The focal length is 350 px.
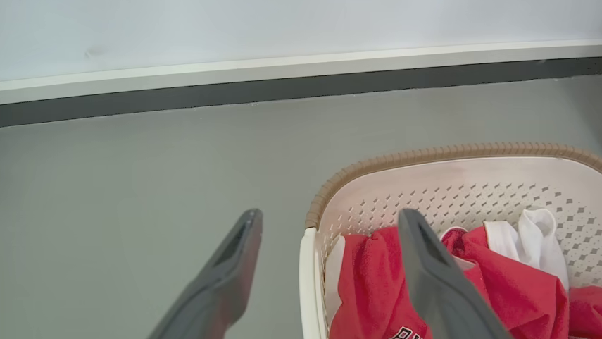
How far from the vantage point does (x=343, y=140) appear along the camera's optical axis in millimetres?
452

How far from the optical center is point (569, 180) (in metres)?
0.286

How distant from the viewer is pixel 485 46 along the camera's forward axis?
448 millimetres

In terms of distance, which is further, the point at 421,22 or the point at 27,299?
the point at 421,22

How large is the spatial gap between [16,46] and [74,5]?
0.291 ft

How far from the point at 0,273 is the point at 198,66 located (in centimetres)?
30.7

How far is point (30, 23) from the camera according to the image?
376 mm

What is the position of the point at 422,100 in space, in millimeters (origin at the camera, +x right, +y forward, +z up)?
(172, 486, 97)

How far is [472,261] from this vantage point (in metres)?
0.283

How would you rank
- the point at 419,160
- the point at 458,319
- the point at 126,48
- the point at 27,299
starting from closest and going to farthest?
the point at 458,319 < the point at 419,160 < the point at 27,299 < the point at 126,48

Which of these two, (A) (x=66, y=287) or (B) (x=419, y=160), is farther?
(A) (x=66, y=287)

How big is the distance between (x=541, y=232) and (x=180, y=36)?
0.432 m

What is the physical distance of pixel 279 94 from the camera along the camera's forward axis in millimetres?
477

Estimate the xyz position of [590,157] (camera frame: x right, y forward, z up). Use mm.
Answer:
(242, 267, 11)

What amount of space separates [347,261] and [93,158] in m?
0.339

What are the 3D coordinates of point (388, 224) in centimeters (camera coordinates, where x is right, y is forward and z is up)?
(8.3, 31.8, -5.2)

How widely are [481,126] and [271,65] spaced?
0.292m

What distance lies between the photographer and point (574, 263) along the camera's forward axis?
29.6cm

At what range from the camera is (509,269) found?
27.0cm

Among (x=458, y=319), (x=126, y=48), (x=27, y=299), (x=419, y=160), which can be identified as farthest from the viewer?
(x=126, y=48)

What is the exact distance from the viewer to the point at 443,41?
44.2 cm

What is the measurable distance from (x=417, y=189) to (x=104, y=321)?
0.324 metres
